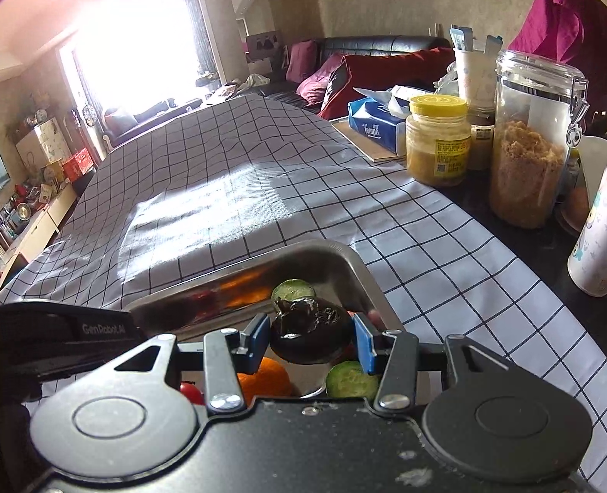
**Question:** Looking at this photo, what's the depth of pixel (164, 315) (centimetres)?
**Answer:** 24.4 cm.

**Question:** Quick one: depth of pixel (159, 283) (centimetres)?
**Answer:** 29.3 cm.

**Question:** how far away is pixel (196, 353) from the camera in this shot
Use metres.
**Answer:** 0.085 m.

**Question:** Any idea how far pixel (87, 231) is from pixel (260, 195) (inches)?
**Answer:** 15.8 in.

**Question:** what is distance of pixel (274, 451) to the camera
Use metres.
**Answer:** 0.042 m.

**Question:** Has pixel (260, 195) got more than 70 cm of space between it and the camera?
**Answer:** No.

